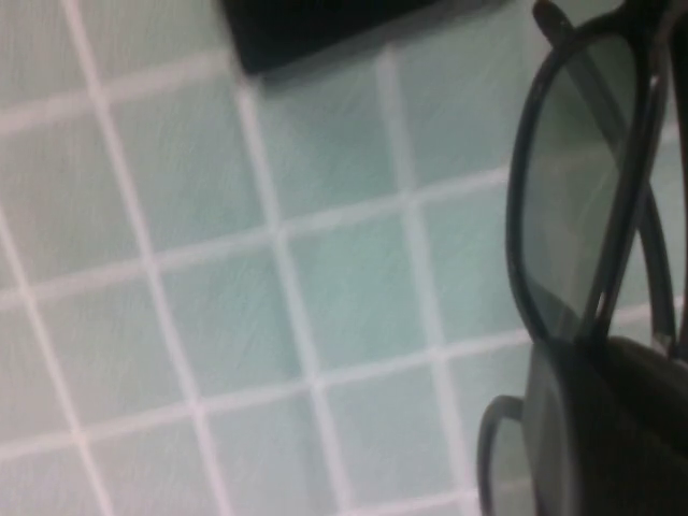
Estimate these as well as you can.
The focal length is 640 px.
(1) Depth reading at the case near (312, 26)?
A) 139 mm
B) 71 mm
C) 270 mm
D) 526 mm
Solution: A
(2) Depth reading at the spot at (109, 170)?
A) 307 mm
B) 186 mm
Solution: B
(3) Depth reading at the spot at (622, 396)?
A) 157 mm
B) 93 mm
Solution: B
(4) Depth reading at the spot at (447, 320)?
A) 49 mm
B) 193 mm
C) 97 mm
D) 384 mm
Solution: B
(5) Depth reading at the spot at (655, 235)?
A) 284 mm
B) 182 mm
Solution: B
(6) Depth reading at the spot at (288, 231)?
A) 87 mm
B) 188 mm
Solution: B
(7) Estimate the real-world distance between the spot at (447, 320) and the case near (312, 26).
A) 22 mm
B) 59 mm
C) 95 mm
D) 36 mm
Solution: C
